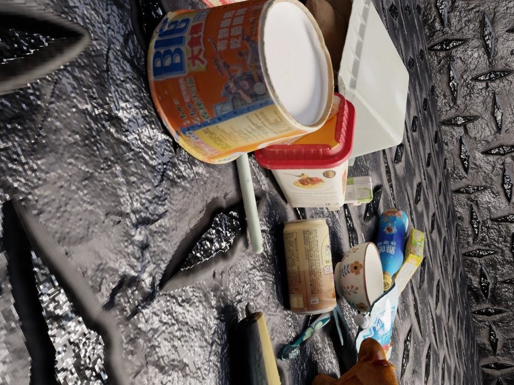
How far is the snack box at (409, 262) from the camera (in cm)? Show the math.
Endpoints: (422, 231), (399, 295)
Physical size: about 14.8 cm
Size in pixels = sqrt((422 - 399)^2 + (295 - 231)^2) = 68 px
Focal length: about 490 px
Depth = focal length * physical size / size in pixels = 490 * 14.8 / 68 = 106.6 cm
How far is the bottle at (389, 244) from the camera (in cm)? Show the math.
Endpoints: (395, 208), (384, 290)
Physical size: about 17.5 cm
Size in pixels = sqrt((395 - 384)^2 + (290 - 208)^2) = 83 px
Depth = focal length * physical size / size in pixels = 490 * 17.5 / 83 = 103.3 cm
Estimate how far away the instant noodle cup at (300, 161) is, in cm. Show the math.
Endpoints: (261, 166), (351, 102)
Physical size: about 14.0 cm
Size in pixels = sqrt((351 - 261)^2 + (166 - 102)^2) = 110 px
Depth = focal length * physical size / size in pixels = 490 * 14.0 / 110 = 62.4 cm
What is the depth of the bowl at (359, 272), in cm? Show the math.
Endpoints: (361, 243), (361, 311)
Physical size: about 11.2 cm
Size in pixels = 311 - 243 = 68 px
Depth = focal length * physical size / size in pixels = 490 * 11.2 / 68 = 80.7 cm
